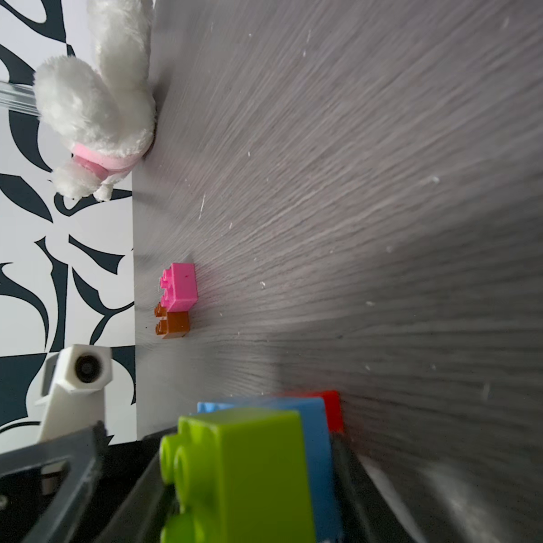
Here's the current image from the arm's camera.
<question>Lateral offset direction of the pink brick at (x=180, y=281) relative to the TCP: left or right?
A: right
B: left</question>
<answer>B</answer>
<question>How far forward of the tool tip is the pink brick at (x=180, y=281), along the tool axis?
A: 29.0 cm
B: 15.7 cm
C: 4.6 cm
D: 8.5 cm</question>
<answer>B</answer>
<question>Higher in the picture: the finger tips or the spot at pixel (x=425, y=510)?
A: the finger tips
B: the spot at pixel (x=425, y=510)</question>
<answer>A</answer>
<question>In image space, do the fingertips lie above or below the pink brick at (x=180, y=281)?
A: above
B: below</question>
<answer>B</answer>
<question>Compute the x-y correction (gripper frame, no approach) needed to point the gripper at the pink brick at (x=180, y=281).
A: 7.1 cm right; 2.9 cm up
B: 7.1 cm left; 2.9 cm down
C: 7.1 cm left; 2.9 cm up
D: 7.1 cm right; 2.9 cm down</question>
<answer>B</answer>
